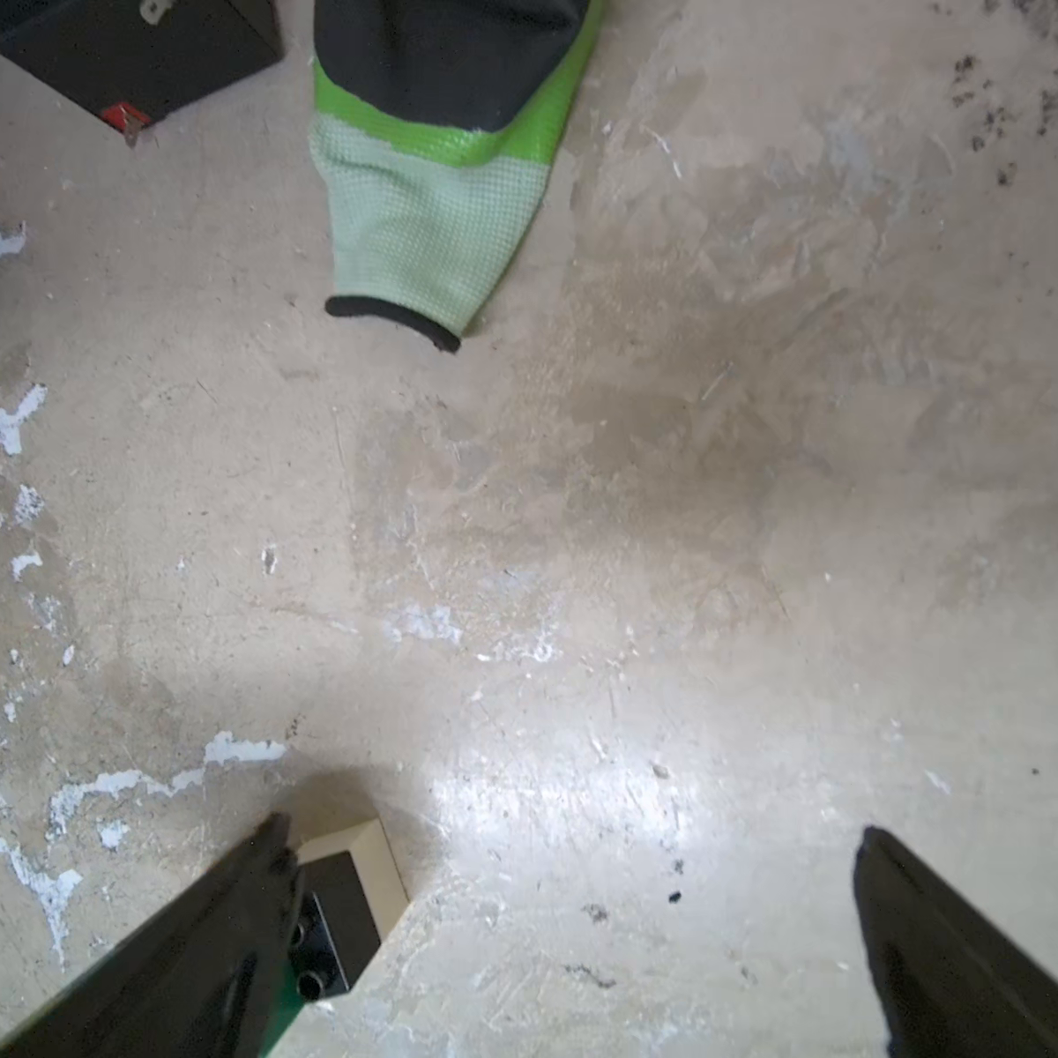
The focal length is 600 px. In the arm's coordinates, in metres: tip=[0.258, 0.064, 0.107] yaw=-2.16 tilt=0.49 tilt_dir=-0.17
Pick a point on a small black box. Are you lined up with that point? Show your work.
Small black box: pixel (134, 56)
Where the gripper would land: (630, 686)
Offset right in the picture ≈ -0.156 m
Offset up in the picture ≈ 0.188 m
Picture right, in the arm's axes = (cos(yaw), sin(yaw)) = (cos(-2.16), sin(-2.16)) = (-0.556, -0.831)
Picture up, in the arm's axes = (-sin(yaw), cos(yaw)) = (0.831, -0.556)
Move = offset right · picture right + offset up · picture up = -0.156 · (-0.556, -0.831) + 0.188 · (0.831, -0.556) = (0.243, 0.025) m
New position = tip + move = (0.258, 0.064) + (0.243, 0.025) = (0.501, 0.089) m
Length of the move = √(0.243² + 0.025²) = 0.244 m
Lined up (within 0.02 m)? 0.244 ≥ 0.02, so no
